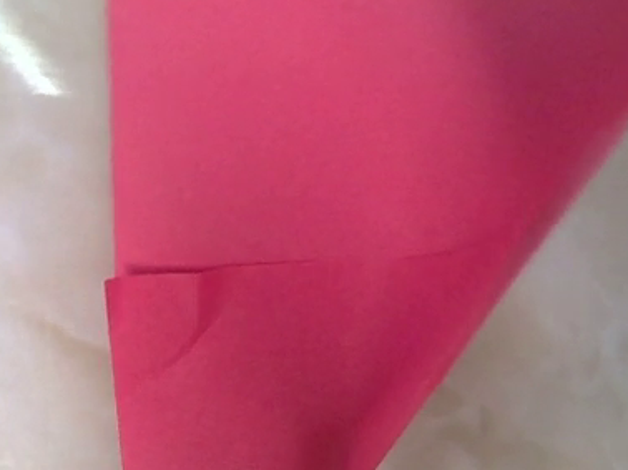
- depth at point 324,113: 4 in
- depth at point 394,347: 4 in
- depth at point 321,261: 4 in
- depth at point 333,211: 4 in
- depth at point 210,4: 4 in
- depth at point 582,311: 5 in
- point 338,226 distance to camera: 4 in
